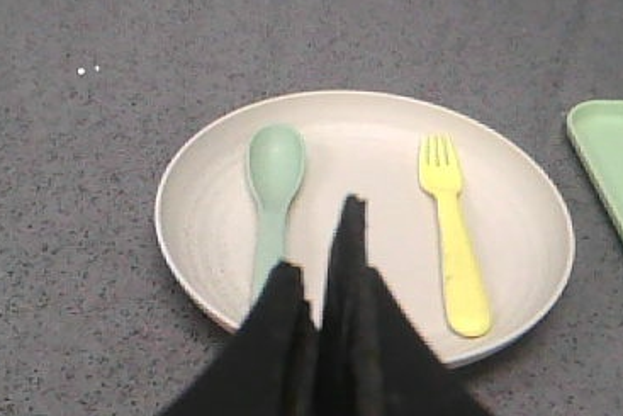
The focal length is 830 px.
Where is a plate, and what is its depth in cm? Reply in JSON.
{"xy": [360, 134], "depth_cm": 53.9}
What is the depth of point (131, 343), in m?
0.404
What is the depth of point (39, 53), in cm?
61.9
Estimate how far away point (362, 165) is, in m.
0.523
